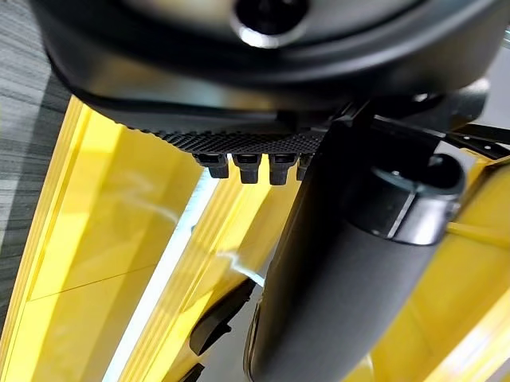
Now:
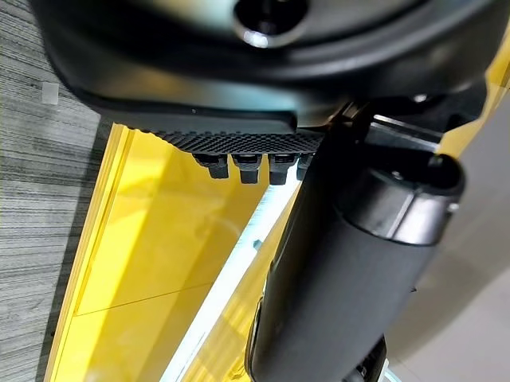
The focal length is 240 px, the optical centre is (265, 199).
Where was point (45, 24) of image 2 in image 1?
on the gripper
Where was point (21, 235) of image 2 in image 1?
out of view
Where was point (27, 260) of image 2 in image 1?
out of view
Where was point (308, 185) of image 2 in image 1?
on the gripper
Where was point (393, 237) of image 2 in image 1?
on the gripper
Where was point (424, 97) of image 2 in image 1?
on the gripper
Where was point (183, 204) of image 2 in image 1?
[124, 190]
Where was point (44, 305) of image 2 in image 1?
out of view
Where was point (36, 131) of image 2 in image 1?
out of view
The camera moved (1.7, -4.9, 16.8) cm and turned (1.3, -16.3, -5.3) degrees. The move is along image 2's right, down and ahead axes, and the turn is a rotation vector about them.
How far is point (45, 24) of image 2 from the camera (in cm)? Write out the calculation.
Match in image 1: it moves with the camera, so can't triangulate
Depth ≈ 4.3 cm
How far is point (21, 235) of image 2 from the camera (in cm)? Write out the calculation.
Match in image 1: out of view, so can't triangulate
Depth ≈ 61.2 cm
